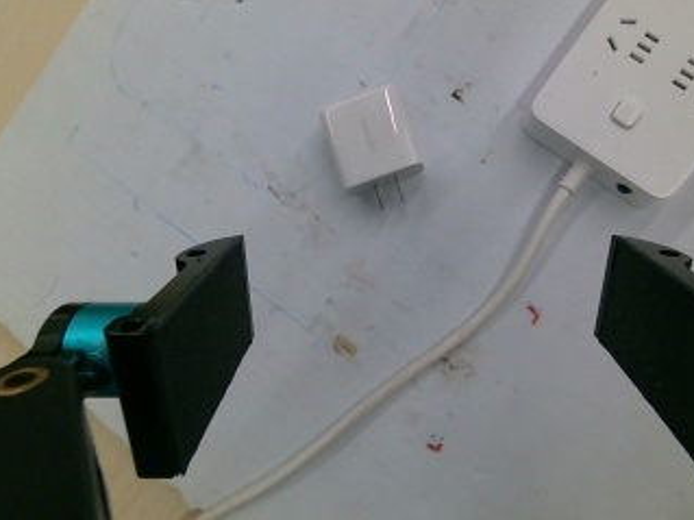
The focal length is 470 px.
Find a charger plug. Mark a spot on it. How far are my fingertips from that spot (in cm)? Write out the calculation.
Where the fingertips would meet: pixel (423, 290), depth ≈ 11.4 cm
Charger plug: pixel (373, 140), depth ≈ 25.8 cm
Forward = object depth - fingertip depth = 25.8 - 11.4 = 14.4 cm
Right of the fingertips ≈ -1.5 cm
Down from the fingertips ≈ -7.2 cm
Straight-line distance = sqrt(forward^2 + right^2 + down^2) = sqrt(14.4^2 + (-1.5)^2 + (-7.2)^2) = 16.2 cm
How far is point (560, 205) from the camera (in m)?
0.26
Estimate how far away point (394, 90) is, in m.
0.26
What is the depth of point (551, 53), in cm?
27.3
